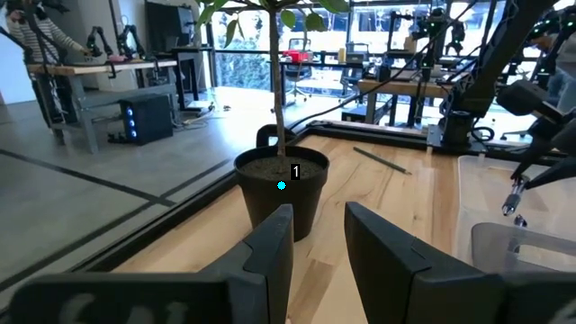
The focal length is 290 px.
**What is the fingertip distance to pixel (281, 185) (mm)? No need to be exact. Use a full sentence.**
The Euclidean distance from the gripper fingertips to pixel (281, 185) is 214 millimeters.

